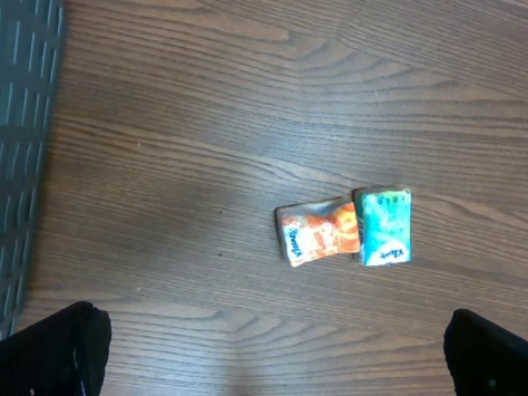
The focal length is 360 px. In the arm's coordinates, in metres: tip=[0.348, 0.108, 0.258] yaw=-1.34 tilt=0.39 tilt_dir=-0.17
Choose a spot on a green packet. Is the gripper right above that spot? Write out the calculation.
Green packet: pixel (384, 201)
Where the gripper would land: (230, 203)
Gap right in the image ≈ 0.147 m
Gap up in the image ≈ 0.004 m
Image right, in the arm's axes = (cos(yaw), sin(yaw)) = (cos(-1.34), sin(-1.34)) = (0.229, -0.973)
Image up, in the arm's axes = (-sin(yaw), cos(yaw)) = (0.973, 0.229)
Move = gap right × image right + gap up × image up = 0.147 × (0.229, -0.973) + 0.004 × (0.973, 0.229) = (0.038, -0.142) m
New position = tip + move = (0.348, 0.108) + (0.038, -0.142) = (0.386, -0.034) m
Distance to move = √(0.038² + (-0.142)²) = 0.147 m
Lined up (within 0.02 m)? 0.147 ≥ 0.02, so no
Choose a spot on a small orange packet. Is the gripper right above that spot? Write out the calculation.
Small orange packet: pixel (318, 224)
Where the gripper would land: (230, 203)
Gap right in the image ≈ 0.080 m
Gap up in the image ≈ -0.018 m
Image right, in the arm's axes = (cos(yaw), sin(yaw)) = (cos(-1.34), sin(-1.34)) = (0.229, -0.973)
Image up, in the arm's axes = (-sin(yaw), cos(yaw)) = (0.973, 0.229)
Move = gap right × image right + gap up × image up = 0.080 × (0.229, -0.973) + (-0.018) × (0.973, 0.229) = (0.001, -0.082) m
New position = tip + move = (0.348, 0.108) + (0.001, -0.082) = (0.349, 0.026) m
Distance to move = √(0.001² + (-0.082)²) = 0.082 m
Lined up (within 0.02 m)? 0.082 ≥ 0.02, so no
